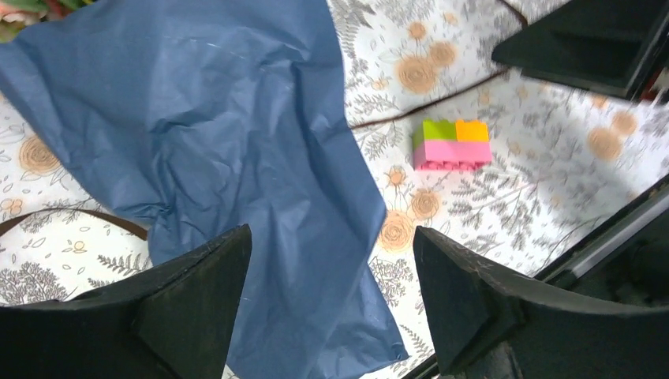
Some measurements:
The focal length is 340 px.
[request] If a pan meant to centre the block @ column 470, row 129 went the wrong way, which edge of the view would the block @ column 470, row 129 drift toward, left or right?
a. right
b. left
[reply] a
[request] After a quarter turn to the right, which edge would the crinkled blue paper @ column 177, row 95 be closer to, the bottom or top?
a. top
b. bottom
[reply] a
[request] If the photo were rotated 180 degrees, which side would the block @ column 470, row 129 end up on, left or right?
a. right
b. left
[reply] b
